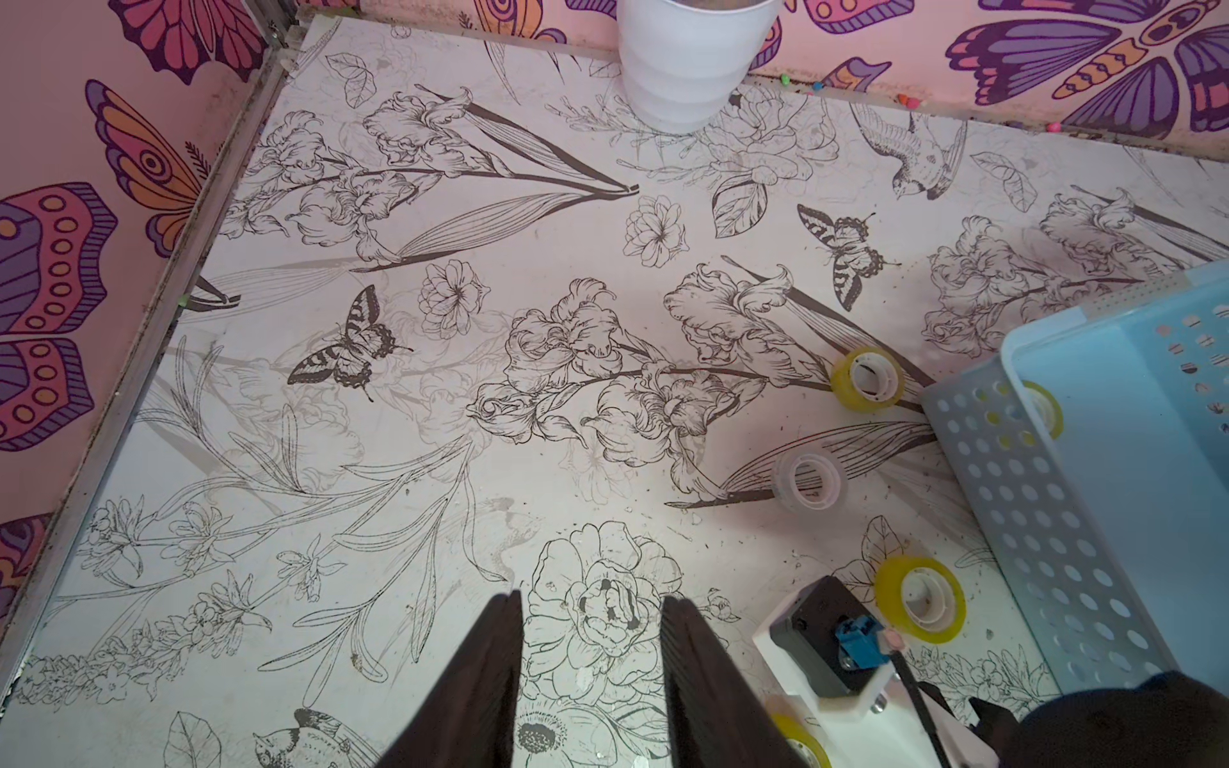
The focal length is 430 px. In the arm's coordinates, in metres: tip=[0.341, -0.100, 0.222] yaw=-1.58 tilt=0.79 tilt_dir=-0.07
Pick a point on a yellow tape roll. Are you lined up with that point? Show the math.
Yellow tape roll: at (919, 596)
Where the gripper would land if lowered straight down: (578, 558)
Offset right in the picture ≈ 0.236 m
Offset up in the picture ≈ -0.025 m
Picture right, in the arm's axes = (cos(yaw), sin(yaw)) = (cos(-1.58), sin(-1.58)) = (-0.009, -1.000)
Picture up, in the arm's axes = (-sin(yaw), cos(yaw)) = (1.000, -0.009)
Move = offset right × picture right + offset up × picture up = 0.236 × (-0.009, -1.000) + (-0.025) × (1.000, -0.009) = (-0.027, -0.236) m
Goal = tip + move = (0.341, -0.100) + (-0.027, -0.236) = (0.314, -0.336) m
Length of the move = √((-0.027)² + (-0.236)²) = 0.238 m
Lined up (within 0.02 m)? 0.238 ≥ 0.02, so no
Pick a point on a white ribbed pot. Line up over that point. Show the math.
White ribbed pot: at (689, 49)
Where the gripper would land if lowered straight down: (578, 558)
Offset right in the picture ≈ 0.074 m
Offset up in the picture ≈ 0.319 m
Picture right, in the arm's axes = (cos(yaw), sin(yaw)) = (cos(-1.58), sin(-1.58)) = (-0.009, -1.000)
Picture up, in the arm's axes = (-sin(yaw), cos(yaw)) = (1.000, -0.009)
Move = offset right × picture right + offset up × picture up = 0.074 × (-0.009, -1.000) + 0.319 × (1.000, -0.009) = (0.318, -0.077) m
Goal = tip + move = (0.341, -0.100) + (0.318, -0.077) = (0.659, -0.177) m
Length of the move = √(0.318² + (-0.077)²) = 0.327 m
Lined up already (within 0.02 m)? 0.327 ≥ 0.02, so no
